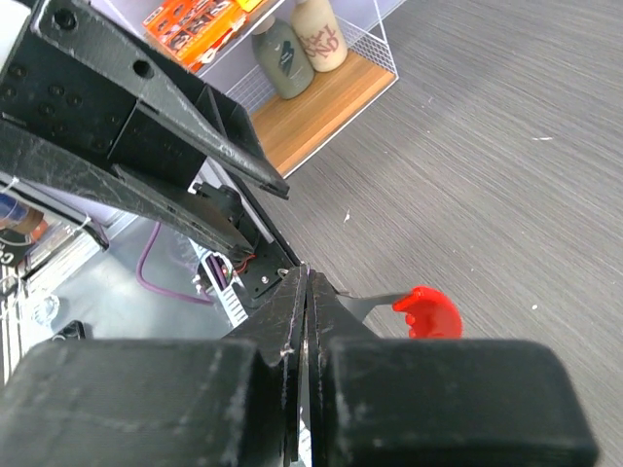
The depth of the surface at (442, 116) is 61 cm.
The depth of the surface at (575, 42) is 57 cm.
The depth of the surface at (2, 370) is 76 cm.
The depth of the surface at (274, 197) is 67 cm.
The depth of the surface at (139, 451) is 3 cm.
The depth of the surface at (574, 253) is 44 cm.
